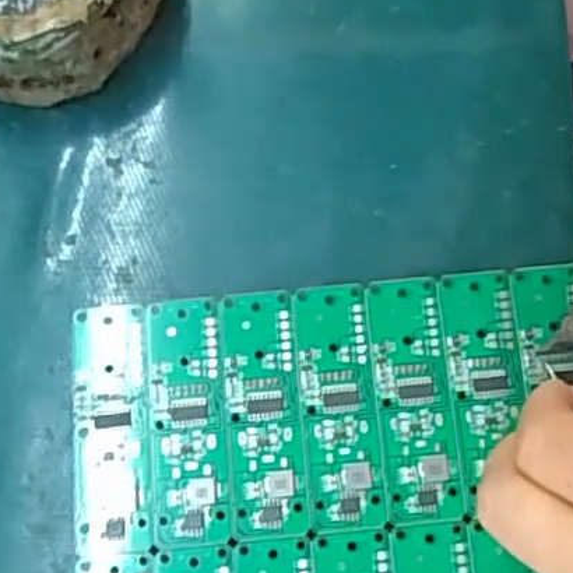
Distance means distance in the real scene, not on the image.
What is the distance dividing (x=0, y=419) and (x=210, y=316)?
0.070 metres

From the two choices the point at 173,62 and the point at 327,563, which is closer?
the point at 327,563

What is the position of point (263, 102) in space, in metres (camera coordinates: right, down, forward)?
(-0.007, -0.060, 0.258)

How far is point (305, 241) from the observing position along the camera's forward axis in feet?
0.818

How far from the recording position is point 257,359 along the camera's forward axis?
0.763ft

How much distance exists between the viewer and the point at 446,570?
0.218 metres

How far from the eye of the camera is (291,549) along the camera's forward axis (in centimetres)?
22.1

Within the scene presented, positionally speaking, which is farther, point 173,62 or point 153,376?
point 173,62

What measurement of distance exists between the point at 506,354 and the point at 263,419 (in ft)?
0.239

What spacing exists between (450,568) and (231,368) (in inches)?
3.25

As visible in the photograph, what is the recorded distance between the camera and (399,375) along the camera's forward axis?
0.229 metres

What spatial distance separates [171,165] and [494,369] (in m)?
0.120

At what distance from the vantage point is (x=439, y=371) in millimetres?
228

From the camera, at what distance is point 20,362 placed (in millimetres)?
248

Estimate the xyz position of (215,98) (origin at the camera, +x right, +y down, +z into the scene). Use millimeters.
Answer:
(-23, -62, 260)

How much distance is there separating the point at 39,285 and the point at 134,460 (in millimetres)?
64

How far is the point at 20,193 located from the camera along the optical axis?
258mm

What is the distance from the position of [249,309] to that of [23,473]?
0.082 meters

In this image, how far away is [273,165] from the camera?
255 mm

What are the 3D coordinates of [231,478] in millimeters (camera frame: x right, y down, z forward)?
(-15, 54, 226)

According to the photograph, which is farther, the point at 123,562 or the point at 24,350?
the point at 24,350
